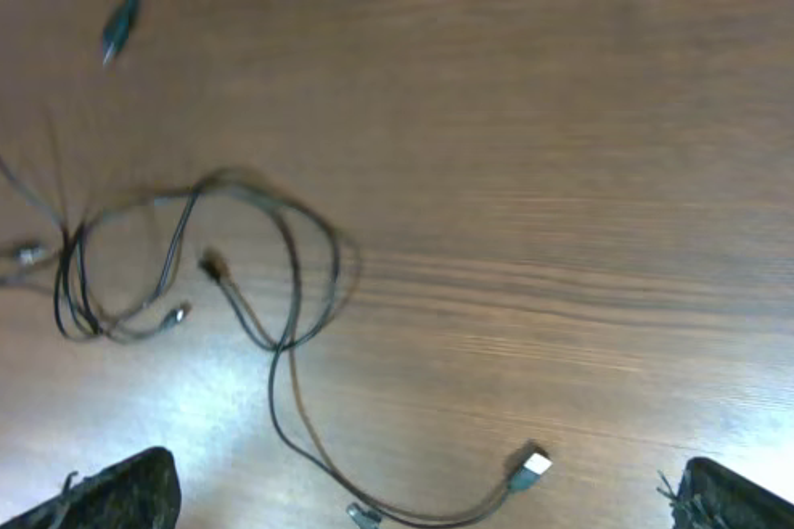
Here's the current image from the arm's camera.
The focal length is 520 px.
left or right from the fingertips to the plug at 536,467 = Right.
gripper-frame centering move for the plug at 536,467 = Right 6.5 centimeters, down 17.1 centimeters.
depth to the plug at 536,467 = 33.4 centimeters.
